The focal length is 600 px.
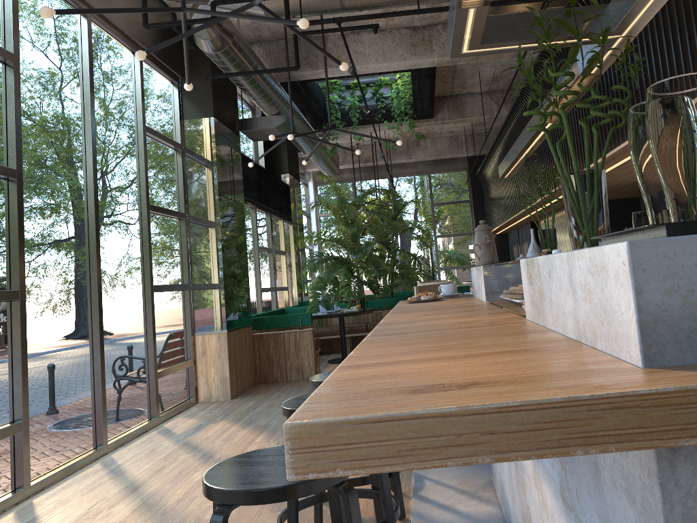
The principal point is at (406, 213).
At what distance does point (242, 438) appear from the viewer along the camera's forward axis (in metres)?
4.94

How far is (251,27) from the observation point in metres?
7.53

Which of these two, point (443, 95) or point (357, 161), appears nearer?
point (443, 95)

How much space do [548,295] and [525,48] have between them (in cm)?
222

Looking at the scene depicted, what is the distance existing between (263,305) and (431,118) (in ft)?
14.7

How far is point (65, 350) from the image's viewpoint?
4.55 m

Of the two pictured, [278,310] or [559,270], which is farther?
[278,310]

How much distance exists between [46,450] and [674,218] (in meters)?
4.76

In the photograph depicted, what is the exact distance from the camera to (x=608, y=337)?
834 millimetres

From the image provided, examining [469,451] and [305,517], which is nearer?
[469,451]

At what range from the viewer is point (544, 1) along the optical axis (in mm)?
5011

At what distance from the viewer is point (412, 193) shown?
15.3 metres

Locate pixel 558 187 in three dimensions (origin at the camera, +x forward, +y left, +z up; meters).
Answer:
(6.93, -1.75, 0.29)

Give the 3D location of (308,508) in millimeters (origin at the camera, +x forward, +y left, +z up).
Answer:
(3252, 522, -1588)

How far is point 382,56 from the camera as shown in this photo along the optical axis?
7.93 meters

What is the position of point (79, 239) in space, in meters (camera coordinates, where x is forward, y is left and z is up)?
(4.88, 2.64, -0.21)

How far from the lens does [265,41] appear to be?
798cm

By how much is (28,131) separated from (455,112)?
308 inches

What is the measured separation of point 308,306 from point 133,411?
521cm

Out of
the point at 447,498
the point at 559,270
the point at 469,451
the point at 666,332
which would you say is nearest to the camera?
the point at 469,451

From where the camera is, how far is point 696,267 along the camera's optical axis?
0.72 m

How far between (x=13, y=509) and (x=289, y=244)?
7.41 m

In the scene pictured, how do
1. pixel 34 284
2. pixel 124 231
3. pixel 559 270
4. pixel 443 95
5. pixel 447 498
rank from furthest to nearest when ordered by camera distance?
pixel 443 95 → pixel 124 231 → pixel 34 284 → pixel 447 498 → pixel 559 270
